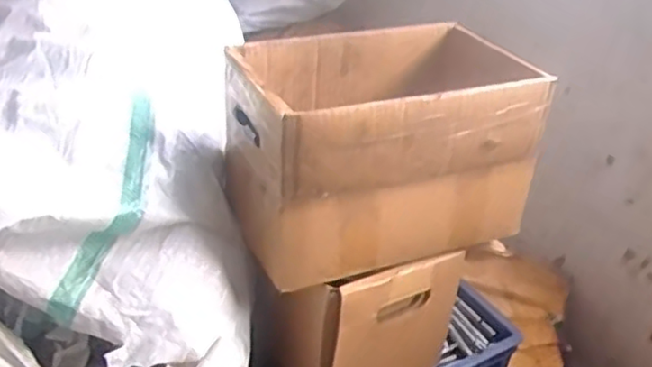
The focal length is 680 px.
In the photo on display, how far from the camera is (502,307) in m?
1.142

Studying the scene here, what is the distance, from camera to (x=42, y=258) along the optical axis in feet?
2.093

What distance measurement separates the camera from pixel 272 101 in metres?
0.605

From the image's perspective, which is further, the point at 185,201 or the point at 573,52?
the point at 573,52

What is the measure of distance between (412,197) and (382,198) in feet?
0.114

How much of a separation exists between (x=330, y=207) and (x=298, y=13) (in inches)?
34.59

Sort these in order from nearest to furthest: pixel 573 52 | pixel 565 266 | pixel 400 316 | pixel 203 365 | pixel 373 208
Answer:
pixel 203 365
pixel 373 208
pixel 400 316
pixel 573 52
pixel 565 266

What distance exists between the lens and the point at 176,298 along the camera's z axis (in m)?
0.653

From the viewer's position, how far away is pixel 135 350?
2.077 feet

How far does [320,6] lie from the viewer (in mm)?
1450

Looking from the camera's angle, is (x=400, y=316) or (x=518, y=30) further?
(x=518, y=30)

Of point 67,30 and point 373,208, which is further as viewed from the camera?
point 67,30

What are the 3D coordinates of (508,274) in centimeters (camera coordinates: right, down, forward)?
(32.7, 16.3, 120.5)

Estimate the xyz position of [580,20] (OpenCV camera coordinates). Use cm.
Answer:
(42.8, -27.4, 113.1)

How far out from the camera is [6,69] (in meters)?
0.745

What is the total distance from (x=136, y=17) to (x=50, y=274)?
1.310 ft

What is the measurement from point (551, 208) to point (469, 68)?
539 mm

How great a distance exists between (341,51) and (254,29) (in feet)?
2.205

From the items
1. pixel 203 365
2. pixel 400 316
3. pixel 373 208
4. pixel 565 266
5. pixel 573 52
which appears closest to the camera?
pixel 203 365

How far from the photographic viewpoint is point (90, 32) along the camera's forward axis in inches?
31.87

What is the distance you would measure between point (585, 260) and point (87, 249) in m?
0.936

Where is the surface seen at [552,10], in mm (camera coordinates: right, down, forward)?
(398, -304, 1182)

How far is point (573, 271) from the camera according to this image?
1.278 m
